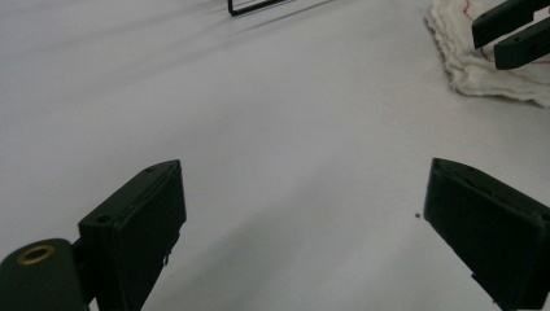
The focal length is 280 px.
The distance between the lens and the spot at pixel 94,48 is 0.206 m.
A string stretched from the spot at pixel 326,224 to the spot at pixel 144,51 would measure 0.180 m.
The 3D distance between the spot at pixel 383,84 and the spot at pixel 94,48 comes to 0.216 m.
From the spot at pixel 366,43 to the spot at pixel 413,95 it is 0.067 m.
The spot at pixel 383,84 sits 0.209 m from the camera.
